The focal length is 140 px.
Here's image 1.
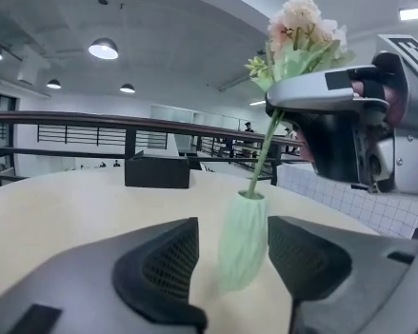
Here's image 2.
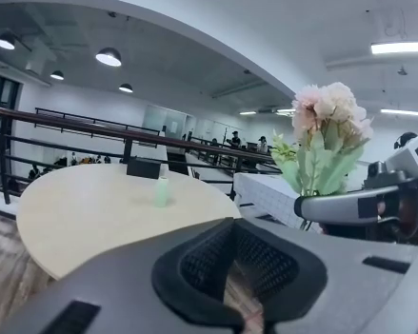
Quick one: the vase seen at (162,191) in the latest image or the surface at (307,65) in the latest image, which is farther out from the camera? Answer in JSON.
{"value": "surface at (307,65) in the latest image"}
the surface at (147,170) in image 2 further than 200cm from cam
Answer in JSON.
{"value": false}
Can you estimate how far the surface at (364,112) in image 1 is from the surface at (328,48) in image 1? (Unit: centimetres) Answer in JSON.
{"value_cm": 7.9}
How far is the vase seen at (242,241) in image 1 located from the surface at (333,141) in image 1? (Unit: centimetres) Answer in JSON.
{"value_cm": 13.5}
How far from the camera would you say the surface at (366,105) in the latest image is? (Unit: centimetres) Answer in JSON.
{"value_cm": 268.0}
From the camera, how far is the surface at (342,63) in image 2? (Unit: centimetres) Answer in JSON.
{"value_cm": 179.7}
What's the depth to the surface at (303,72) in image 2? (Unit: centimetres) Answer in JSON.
{"value_cm": 193.8}
